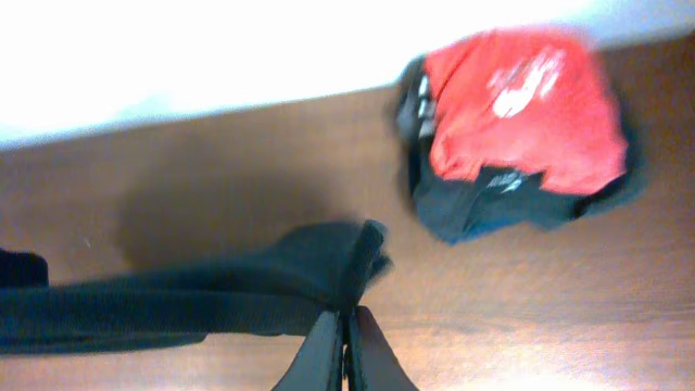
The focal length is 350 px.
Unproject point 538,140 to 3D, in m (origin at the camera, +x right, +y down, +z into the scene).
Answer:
(0.233, -0.064, 0.421)

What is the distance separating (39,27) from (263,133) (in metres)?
0.333

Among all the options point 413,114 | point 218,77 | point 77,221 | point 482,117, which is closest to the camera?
point 482,117

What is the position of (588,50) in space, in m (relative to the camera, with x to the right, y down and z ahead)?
(0.344, -0.203, 0.493)

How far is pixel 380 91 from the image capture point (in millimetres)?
624

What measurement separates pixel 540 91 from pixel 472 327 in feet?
1.033

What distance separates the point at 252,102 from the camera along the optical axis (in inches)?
26.12

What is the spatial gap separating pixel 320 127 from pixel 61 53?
15.91 inches

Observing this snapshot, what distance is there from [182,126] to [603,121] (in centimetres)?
67.5

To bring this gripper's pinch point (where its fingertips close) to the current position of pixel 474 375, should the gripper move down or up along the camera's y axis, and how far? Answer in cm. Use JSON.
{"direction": "down", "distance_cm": 20.1}

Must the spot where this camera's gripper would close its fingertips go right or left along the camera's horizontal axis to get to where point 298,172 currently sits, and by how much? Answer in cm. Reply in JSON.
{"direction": "left", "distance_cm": 7.8}

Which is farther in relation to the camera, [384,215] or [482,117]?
[384,215]

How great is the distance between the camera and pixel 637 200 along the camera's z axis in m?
0.489

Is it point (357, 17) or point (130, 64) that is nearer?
point (357, 17)

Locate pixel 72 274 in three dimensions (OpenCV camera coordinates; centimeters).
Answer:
(-47.7, 14.0, 61.1)

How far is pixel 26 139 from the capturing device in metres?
0.737

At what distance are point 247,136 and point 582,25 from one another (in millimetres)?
569

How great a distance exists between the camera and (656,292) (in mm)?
450

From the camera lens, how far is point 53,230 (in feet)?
2.127

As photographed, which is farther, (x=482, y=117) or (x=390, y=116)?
(x=390, y=116)

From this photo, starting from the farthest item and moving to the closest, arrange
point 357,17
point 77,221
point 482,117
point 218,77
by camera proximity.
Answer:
1. point 77,221
2. point 218,77
3. point 357,17
4. point 482,117

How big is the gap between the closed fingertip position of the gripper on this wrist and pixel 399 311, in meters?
0.431

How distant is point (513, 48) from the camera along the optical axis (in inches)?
18.72

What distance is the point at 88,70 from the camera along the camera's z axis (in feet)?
1.820

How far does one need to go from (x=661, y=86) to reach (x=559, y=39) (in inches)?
7.90

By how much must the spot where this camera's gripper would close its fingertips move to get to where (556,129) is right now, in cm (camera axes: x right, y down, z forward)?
(25.3, -11.2, 32.3)

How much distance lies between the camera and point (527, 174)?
17.80 inches
